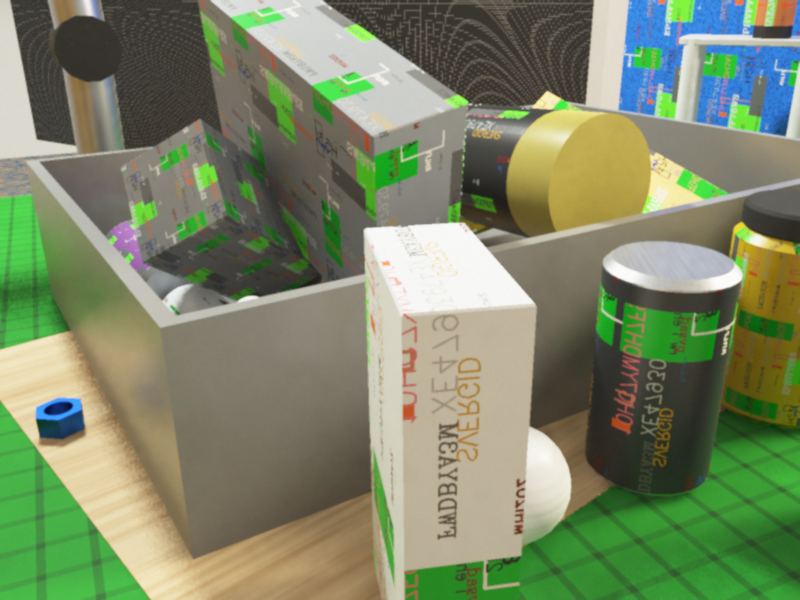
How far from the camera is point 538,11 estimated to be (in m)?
2.852

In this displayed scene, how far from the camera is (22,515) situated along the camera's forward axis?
39.1 centimetres

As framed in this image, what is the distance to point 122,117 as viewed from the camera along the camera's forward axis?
4.396 meters

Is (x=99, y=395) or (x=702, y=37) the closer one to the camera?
(x=99, y=395)

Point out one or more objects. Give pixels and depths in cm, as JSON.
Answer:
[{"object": "nut", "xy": [60, 418], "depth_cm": 45.2}]

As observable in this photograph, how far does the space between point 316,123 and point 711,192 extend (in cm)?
42.5

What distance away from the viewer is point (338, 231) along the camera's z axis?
0.471 meters

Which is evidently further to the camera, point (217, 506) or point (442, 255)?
point (217, 506)

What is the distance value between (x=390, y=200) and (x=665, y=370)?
0.551 ft

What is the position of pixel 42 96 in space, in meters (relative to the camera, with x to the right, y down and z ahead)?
(-2.241, -1.276, 4.762)

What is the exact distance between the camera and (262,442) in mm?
358

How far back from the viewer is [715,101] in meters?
1.177

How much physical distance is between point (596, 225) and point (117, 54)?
0.556m

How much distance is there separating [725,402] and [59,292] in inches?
19.88

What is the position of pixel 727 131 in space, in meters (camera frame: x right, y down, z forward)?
(0.316, -0.162, 0.732)

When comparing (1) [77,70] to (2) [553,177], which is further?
(1) [77,70]

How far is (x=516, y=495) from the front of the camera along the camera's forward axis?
246 millimetres

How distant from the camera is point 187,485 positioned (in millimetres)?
344
